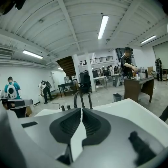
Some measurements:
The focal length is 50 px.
### Tell me the distance between the camera and the spout at x=75, y=98.
roughly 0.42 m

### depth from camera for the spot at x=70, y=54
roughly 3.01 m

### 1 m — is the spot at x=82, y=90 closer than that to the camera? Yes or no?
no

### Estimate the distance that separates the spot at x=54, y=75 and the spout at x=75, y=98.
roughly 5.34 m

### Which lies at the greater depth: the spot at x=102, y=96 or the spot at x=54, y=75?
the spot at x=54, y=75

### I'd like the distance from the camera to the spot at x=72, y=73.
roughly 4.99 m

